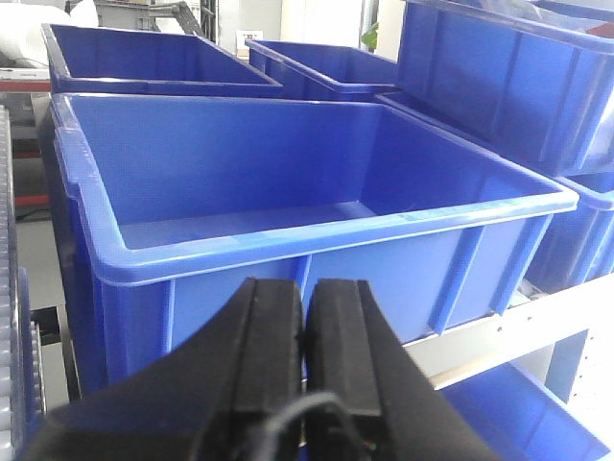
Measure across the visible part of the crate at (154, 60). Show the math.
Physical span: about 30.7 cm
Edge pixels: (49, 58), (243, 63)
Apparent span = sqrt((243 - 49)^2 + (63 - 58)^2) = 194 px
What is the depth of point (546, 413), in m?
0.88
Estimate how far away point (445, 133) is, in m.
0.63
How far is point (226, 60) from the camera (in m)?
0.92
